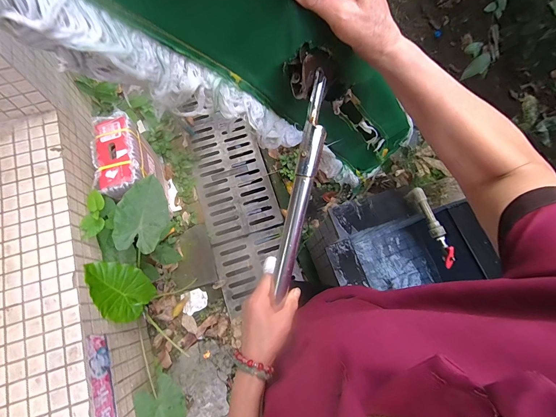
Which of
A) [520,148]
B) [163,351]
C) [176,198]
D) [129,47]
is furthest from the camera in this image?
[176,198]

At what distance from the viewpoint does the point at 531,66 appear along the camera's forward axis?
1616mm

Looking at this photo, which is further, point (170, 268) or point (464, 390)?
point (170, 268)

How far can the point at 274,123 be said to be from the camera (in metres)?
0.453

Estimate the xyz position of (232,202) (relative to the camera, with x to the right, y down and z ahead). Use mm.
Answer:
(-232, -28, 1428)

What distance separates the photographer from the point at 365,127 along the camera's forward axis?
56.6 cm

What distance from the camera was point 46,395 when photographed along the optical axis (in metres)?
0.706

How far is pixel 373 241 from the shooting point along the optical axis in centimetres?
134.7

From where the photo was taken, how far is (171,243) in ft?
4.331

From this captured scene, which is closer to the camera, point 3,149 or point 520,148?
point 520,148

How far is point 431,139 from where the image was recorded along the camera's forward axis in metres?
0.365

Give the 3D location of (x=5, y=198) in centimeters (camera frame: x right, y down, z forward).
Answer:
(-85.8, -3.3, 85.2)

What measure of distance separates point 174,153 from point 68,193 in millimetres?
672

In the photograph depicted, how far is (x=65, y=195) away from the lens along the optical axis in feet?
2.881

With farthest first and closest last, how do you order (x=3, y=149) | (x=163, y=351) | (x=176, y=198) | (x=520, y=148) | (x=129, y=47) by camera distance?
(x=176, y=198) → (x=163, y=351) → (x=3, y=149) → (x=520, y=148) → (x=129, y=47)

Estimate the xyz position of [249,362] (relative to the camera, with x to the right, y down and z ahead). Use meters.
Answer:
(-0.035, 0.186, 0.347)

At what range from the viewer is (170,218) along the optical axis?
1369mm

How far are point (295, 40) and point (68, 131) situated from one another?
3.396ft

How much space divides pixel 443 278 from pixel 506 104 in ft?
3.931

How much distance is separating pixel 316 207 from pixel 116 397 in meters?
1.076

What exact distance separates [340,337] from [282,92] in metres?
0.324

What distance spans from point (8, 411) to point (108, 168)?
747 millimetres

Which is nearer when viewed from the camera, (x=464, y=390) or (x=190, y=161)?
(x=464, y=390)
